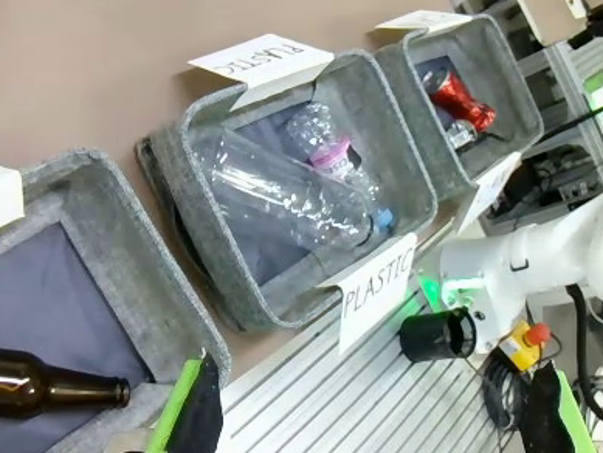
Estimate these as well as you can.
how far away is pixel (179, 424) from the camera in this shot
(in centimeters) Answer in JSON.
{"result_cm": 11.3}

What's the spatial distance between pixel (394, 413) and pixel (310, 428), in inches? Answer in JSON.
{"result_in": 5.2}

